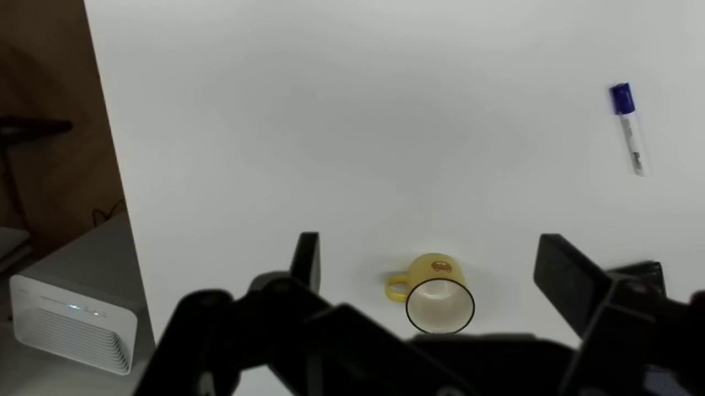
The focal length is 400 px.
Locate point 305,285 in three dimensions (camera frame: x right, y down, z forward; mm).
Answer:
(-15, 26, 124)

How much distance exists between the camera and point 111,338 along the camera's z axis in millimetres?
1115

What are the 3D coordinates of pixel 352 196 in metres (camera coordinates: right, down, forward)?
(-0.004, -0.006, 0.613)

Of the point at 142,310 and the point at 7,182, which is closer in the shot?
the point at 142,310

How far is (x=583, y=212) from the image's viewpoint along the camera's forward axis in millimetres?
587

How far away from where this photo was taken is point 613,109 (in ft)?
1.75

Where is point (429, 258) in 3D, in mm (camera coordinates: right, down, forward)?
(116, 90, 625)

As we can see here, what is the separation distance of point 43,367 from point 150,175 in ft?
3.22

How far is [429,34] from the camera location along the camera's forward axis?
521mm

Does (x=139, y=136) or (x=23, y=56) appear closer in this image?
(x=139, y=136)

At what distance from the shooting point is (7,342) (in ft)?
4.13

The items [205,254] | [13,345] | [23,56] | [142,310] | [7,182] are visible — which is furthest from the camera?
[7,182]

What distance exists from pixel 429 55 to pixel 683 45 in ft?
1.01

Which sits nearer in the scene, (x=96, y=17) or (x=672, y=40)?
(x=672, y=40)

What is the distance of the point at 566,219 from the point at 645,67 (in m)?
0.22

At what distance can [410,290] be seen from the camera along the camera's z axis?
56.6 centimetres

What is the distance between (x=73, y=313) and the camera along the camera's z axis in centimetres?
110.1

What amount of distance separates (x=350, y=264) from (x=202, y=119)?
31.8 centimetres

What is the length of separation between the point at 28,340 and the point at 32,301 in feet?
0.49

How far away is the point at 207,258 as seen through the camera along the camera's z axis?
0.68 m

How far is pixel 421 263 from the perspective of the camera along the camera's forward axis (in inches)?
24.50

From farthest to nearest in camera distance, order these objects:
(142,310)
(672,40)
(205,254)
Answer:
(142,310) > (205,254) > (672,40)

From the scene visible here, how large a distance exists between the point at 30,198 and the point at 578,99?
6.900 ft
